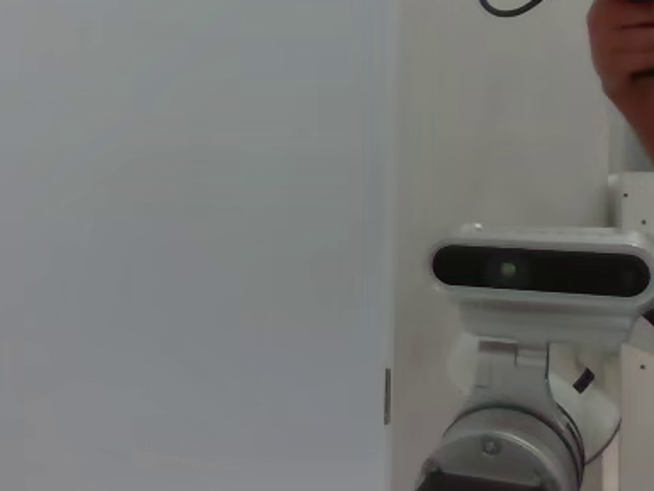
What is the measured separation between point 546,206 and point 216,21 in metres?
0.813

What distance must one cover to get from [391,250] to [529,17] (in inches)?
31.30

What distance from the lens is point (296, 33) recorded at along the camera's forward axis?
2.544 ft

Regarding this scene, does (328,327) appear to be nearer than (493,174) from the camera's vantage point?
Yes

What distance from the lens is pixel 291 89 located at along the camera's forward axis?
778 mm

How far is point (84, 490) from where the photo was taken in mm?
804

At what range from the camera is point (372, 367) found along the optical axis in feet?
2.573

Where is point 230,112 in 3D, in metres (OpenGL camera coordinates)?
(-0.073, 0.101, -0.782)

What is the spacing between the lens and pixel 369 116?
0.774 m

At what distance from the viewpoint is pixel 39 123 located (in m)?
0.792

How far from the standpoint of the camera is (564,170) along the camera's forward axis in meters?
1.492

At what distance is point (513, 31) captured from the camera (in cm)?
146.1

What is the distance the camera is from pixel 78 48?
787 millimetres

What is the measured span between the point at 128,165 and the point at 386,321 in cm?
23.1

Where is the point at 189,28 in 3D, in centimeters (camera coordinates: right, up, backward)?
(-10.5, 16.7, -78.1)

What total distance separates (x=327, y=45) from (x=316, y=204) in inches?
4.74

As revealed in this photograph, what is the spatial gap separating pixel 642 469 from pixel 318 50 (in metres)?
0.972

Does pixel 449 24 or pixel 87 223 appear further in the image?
pixel 449 24

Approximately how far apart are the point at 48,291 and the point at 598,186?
3.082 feet

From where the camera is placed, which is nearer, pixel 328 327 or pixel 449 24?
pixel 328 327

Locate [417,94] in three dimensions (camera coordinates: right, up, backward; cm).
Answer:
(12.3, 20.7, -142.4)
